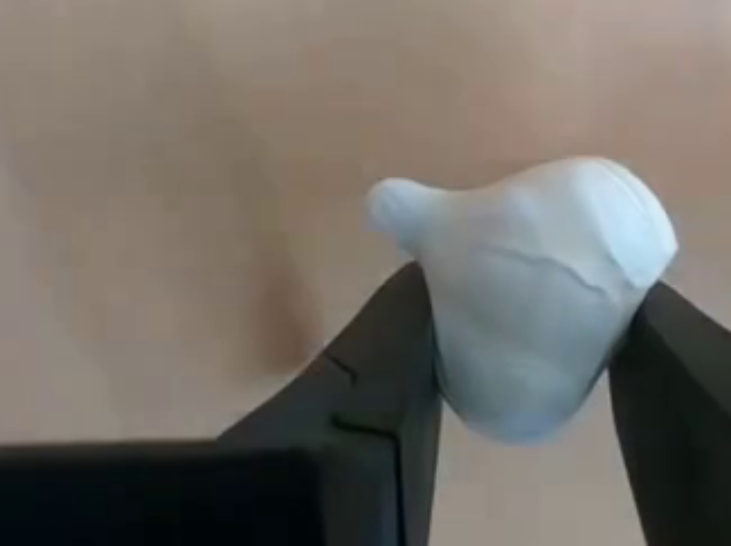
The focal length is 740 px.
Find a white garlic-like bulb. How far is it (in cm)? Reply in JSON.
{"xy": [545, 248], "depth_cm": 9.0}
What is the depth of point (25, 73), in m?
0.128
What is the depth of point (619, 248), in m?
0.090
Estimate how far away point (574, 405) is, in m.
0.091
